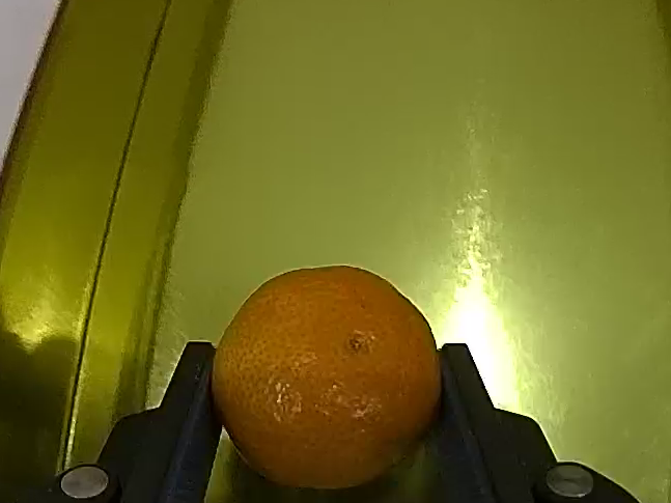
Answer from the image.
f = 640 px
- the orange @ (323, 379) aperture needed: 4 cm
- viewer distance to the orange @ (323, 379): 10 cm
